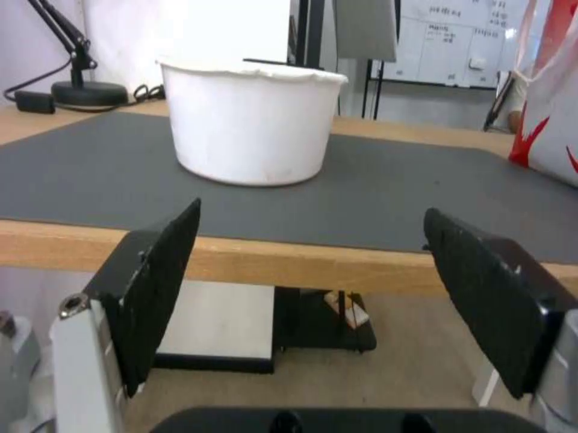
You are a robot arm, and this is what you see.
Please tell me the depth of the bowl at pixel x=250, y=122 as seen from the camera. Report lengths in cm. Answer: Approximately 29.2 cm.
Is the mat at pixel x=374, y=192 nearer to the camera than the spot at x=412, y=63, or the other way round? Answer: That would be the mat at pixel x=374, y=192.
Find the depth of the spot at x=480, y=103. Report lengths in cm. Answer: Maybe 295.1 cm.
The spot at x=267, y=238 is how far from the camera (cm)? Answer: Roughly 24.8 cm.
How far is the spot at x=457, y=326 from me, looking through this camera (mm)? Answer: Its depth is about 1452 mm.
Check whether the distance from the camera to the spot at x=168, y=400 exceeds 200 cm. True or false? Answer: False.
